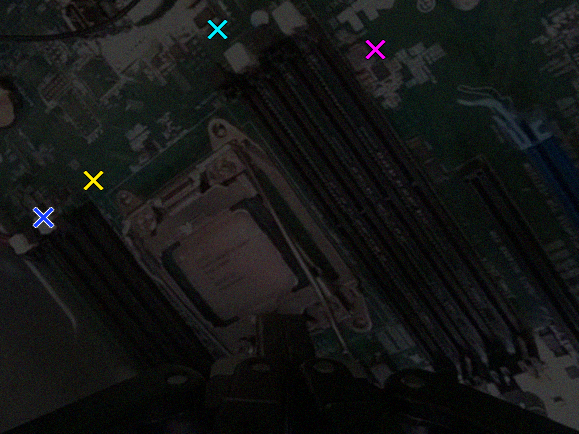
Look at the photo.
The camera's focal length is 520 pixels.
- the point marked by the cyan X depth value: 7 in
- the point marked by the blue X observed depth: 8 in
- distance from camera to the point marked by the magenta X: 7 in
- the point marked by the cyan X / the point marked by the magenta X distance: 2 in
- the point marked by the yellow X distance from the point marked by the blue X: 1 in
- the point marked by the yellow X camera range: 9 in
